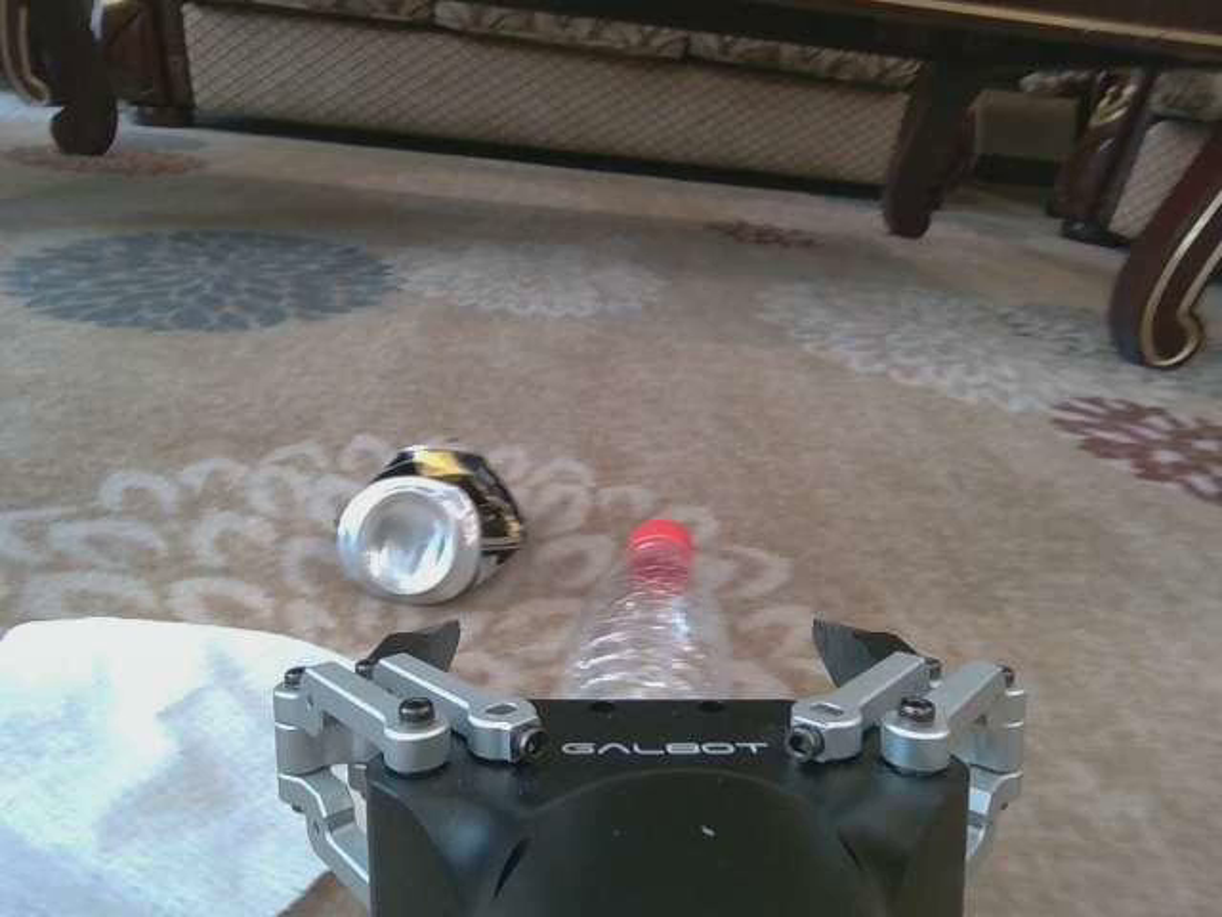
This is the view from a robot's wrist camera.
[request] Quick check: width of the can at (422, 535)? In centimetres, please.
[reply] My estimate is 8.9 centimetres.
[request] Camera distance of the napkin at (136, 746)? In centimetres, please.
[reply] Close to 24.1 centimetres.
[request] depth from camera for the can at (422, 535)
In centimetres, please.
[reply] Looks like 34.7 centimetres.
